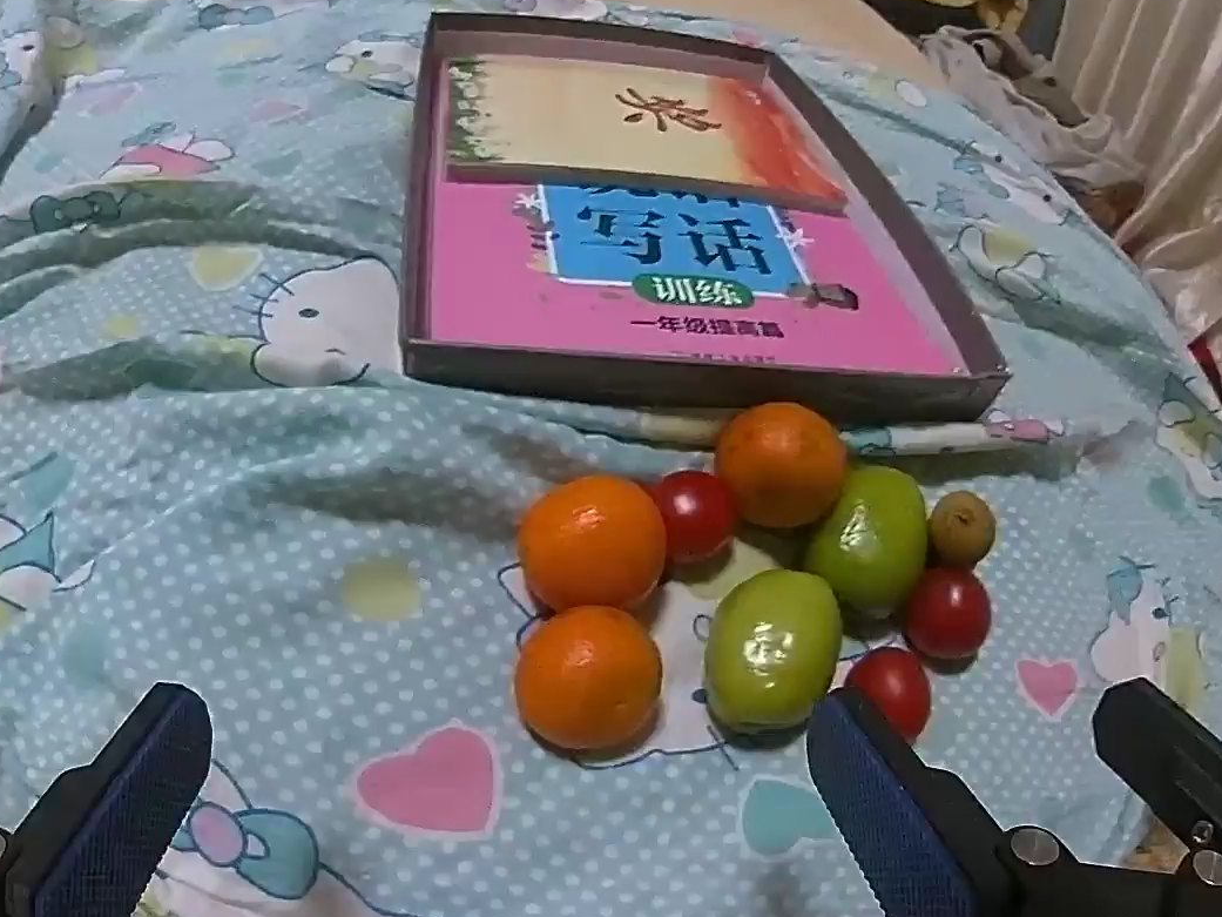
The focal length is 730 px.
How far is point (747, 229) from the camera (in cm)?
31.2
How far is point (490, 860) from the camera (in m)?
0.16
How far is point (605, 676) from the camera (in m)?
0.17
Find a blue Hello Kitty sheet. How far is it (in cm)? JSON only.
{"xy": [71, 420], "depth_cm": 21.3}
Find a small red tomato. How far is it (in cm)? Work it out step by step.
Pixel: (696, 505)
Endpoints: (686, 470), (710, 557)
Span in the image = sqrt((710 - 686)**2 + (557 - 470)**2) = 90 px
Real span ~ 2.7 cm
Depth = focal length * real span / span in the image = 730 * 2.7 / 90 = 21.9 cm
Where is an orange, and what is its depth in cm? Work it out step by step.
Pixel: (586, 680)
Endpoints: (514, 678), (661, 678)
Span in the image = 661 - 514 = 147 px
Real span ~ 3.7 cm
Depth = focal length * real span / span in the image = 730 * 3.7 / 147 = 18.4 cm
